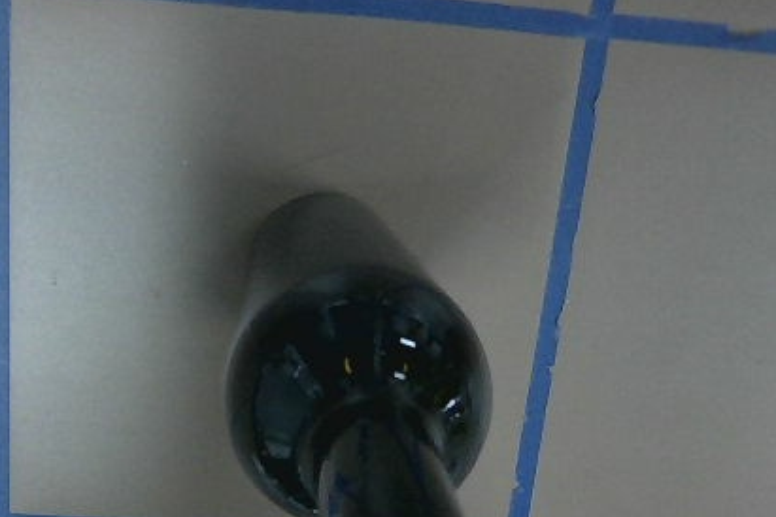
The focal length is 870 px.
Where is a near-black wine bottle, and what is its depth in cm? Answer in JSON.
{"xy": [357, 391], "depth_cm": 20.6}
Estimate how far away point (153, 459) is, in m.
0.396
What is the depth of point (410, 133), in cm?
36.4
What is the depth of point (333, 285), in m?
0.230
